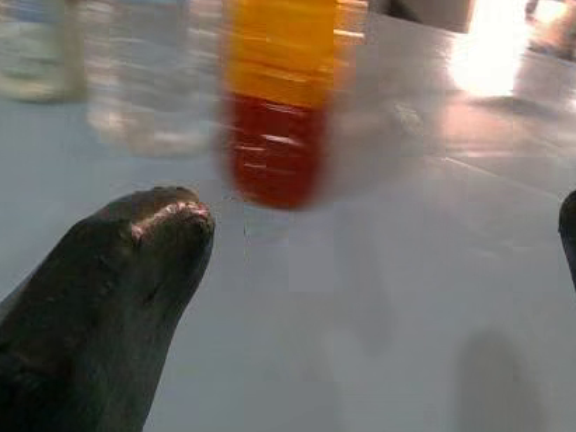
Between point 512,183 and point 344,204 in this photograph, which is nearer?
point 344,204

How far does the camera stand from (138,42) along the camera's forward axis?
11.19 inches

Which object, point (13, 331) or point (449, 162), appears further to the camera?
point (449, 162)

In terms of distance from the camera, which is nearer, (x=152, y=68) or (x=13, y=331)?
(x=13, y=331)

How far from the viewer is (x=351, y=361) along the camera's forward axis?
0.194 m

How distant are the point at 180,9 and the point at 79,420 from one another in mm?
257

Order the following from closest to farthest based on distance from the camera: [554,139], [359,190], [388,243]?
1. [388,243]
2. [359,190]
3. [554,139]

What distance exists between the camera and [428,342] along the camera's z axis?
0.664 ft

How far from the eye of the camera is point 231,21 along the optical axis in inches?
9.30

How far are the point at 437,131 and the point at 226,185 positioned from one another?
164mm

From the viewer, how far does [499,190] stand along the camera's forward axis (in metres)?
0.307

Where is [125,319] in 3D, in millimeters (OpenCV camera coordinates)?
(-20, 12, 72)

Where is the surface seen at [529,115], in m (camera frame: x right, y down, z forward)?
(0.186, -0.077, 0.420)

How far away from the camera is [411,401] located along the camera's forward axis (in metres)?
0.180

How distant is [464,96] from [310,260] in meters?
0.270

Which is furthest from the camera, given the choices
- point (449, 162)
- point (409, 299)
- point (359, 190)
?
point (449, 162)

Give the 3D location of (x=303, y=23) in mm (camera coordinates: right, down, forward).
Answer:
(7, -82, 238)

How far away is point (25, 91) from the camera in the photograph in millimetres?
361

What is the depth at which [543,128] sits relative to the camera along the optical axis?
0.398 meters

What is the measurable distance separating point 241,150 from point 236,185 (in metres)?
0.020

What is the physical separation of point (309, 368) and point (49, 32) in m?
0.285

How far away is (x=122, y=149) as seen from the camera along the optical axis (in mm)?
309
